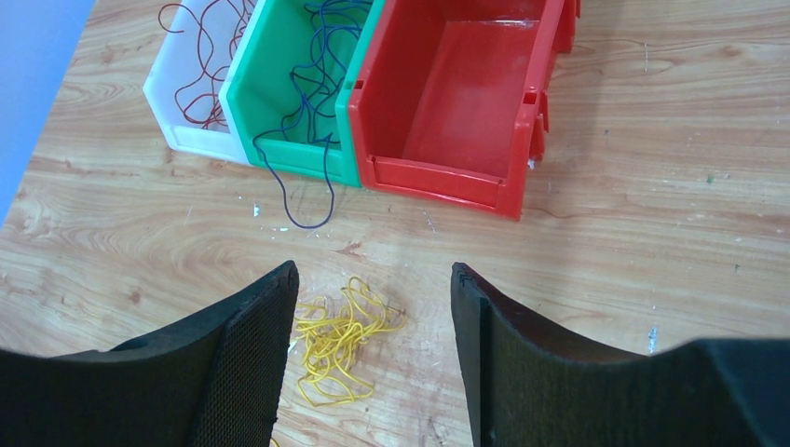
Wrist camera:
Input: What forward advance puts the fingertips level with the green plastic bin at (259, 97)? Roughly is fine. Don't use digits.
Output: twenty-two centimetres
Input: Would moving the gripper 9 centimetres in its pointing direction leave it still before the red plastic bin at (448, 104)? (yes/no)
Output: yes
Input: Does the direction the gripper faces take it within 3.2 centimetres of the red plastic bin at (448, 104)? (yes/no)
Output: no
